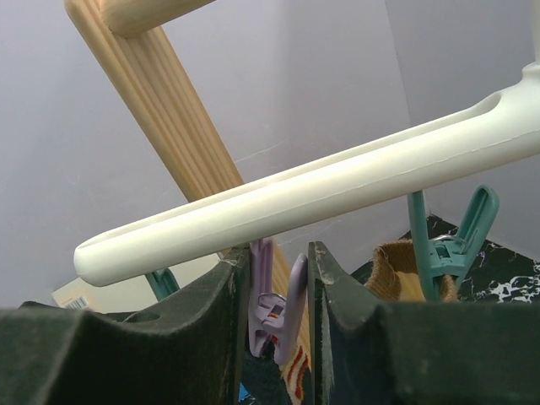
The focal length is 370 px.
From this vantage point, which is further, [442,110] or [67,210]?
[442,110]

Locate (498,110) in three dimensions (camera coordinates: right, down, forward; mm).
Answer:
(73, -29, 111)

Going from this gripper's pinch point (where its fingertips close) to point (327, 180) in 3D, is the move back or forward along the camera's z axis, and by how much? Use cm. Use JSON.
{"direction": "back", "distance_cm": 2.8}

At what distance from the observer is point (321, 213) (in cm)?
12.3

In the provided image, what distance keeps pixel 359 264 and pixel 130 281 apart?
465 millimetres

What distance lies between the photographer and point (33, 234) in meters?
0.54

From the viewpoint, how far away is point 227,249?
5.23 inches

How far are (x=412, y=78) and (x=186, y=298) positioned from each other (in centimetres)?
69.1

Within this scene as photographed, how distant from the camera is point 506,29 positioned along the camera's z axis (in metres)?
0.47

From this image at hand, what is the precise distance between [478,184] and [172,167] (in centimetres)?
59.0

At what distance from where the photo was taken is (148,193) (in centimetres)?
58.5

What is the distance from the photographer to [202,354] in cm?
6.6

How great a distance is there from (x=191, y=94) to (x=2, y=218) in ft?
1.33

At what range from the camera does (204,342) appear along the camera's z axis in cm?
6.7

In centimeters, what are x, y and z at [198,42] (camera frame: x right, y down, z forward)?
(-10.3, -23.2, 54.2)

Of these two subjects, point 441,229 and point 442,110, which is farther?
point 441,229

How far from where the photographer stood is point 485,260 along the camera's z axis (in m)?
0.65

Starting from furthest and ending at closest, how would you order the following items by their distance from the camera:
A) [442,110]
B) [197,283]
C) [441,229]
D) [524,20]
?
1. [441,229]
2. [442,110]
3. [524,20]
4. [197,283]

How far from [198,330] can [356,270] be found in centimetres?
74.1

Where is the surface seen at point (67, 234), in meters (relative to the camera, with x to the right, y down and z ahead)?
(-0.295, 0.047, 0.558)

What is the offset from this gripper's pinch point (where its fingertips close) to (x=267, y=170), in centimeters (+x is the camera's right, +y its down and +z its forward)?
(-0.6, -7.6, 49.9)

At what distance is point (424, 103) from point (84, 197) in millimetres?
600

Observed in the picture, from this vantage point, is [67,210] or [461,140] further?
[67,210]

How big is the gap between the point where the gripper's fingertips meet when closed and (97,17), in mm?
184

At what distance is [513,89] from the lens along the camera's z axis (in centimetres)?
11.4

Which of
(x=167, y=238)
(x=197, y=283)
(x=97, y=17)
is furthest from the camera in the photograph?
(x=97, y=17)

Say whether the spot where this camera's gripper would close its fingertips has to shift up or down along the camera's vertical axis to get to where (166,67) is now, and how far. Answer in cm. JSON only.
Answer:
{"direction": "up", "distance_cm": 11.2}
